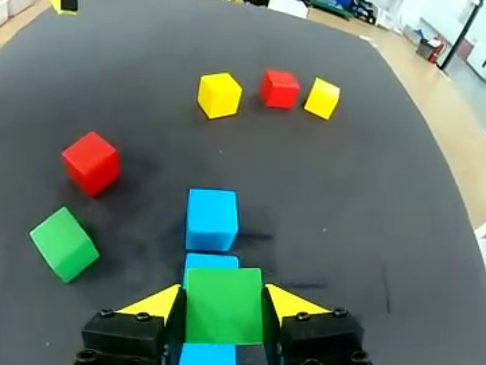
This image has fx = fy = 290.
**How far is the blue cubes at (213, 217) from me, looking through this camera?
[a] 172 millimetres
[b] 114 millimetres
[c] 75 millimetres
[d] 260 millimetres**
a

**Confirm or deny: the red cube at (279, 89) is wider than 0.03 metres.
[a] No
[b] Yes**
b

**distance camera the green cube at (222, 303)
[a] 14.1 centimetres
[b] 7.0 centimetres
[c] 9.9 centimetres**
c

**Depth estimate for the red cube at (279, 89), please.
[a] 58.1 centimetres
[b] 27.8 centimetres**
b

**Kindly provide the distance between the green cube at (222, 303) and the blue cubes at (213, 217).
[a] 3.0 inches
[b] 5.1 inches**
a

